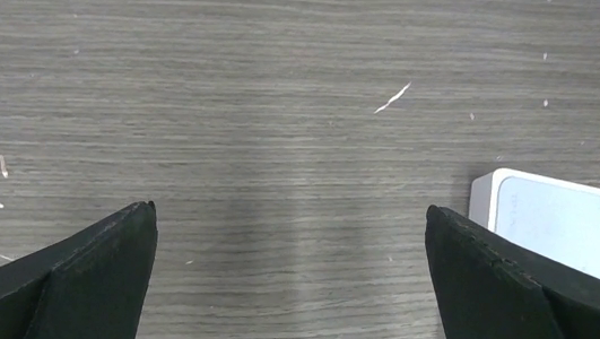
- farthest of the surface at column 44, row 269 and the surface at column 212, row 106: The surface at column 212, row 106
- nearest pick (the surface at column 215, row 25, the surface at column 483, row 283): The surface at column 483, row 283
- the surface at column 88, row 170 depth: 22.1 centimetres
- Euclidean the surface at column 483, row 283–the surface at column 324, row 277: 12.3 centimetres
